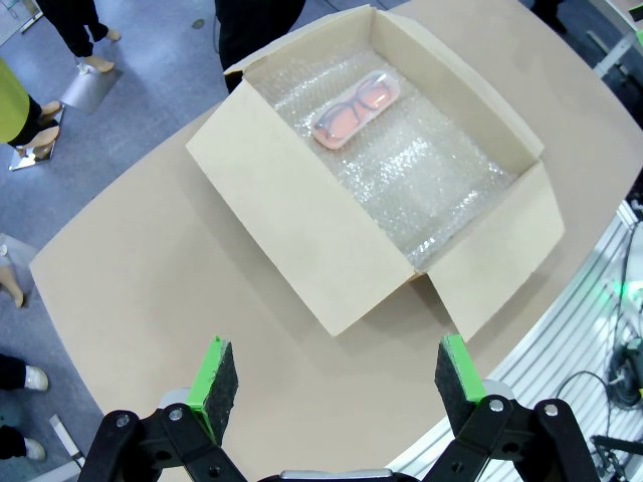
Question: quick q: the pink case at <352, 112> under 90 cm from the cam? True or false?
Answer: true

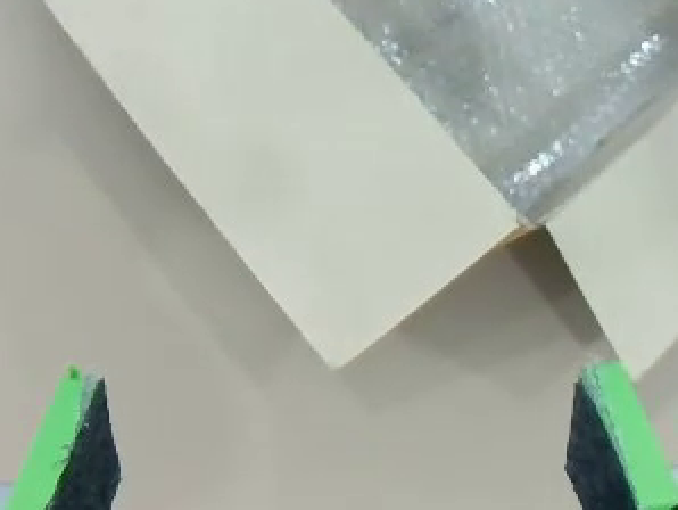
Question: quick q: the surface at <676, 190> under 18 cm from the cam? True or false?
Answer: false

